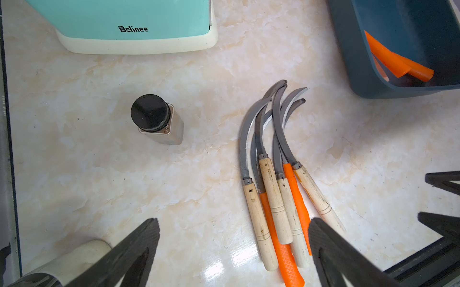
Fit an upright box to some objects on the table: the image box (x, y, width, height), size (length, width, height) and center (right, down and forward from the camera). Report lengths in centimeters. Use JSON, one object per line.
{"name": "jar with black lid", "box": [131, 94, 53, 51], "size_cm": [4.9, 4.5, 10.3], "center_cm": [-9.8, -2.3, 24.1]}
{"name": "sickle with wooden handle", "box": [239, 97, 39, 174], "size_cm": [26.2, 5.6, 2.6], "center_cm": [4.6, 5.4, 28.4]}

